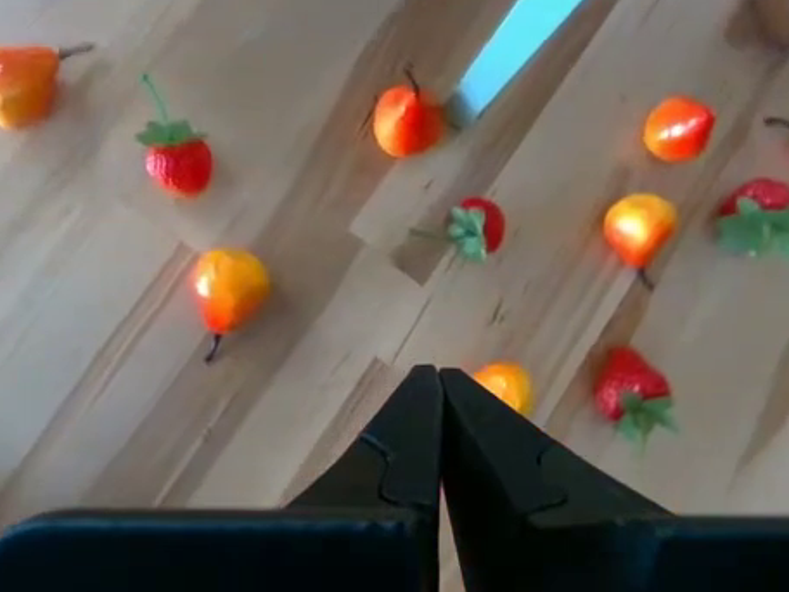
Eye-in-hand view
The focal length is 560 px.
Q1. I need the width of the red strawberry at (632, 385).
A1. 32 mm

